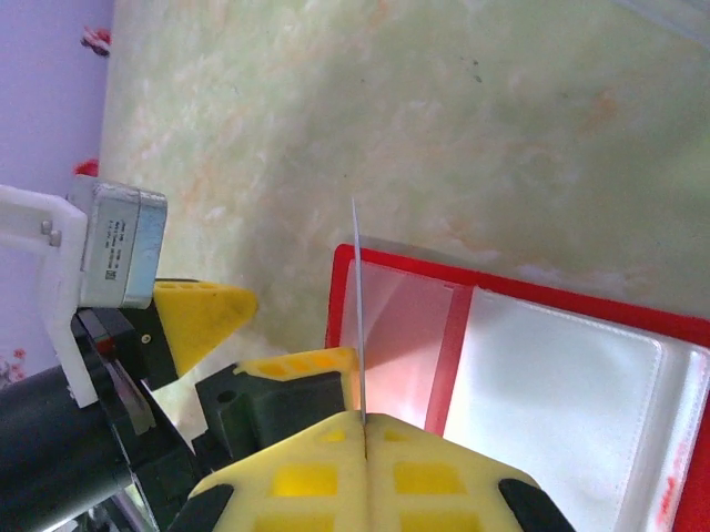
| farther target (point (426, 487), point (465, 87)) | point (465, 87) |
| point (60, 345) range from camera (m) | 0.144 |
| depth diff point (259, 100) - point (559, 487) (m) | 0.143 |
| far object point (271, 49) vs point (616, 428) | point (271, 49) |
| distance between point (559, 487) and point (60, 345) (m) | 0.172 |
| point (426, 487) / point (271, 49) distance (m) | 0.278 |
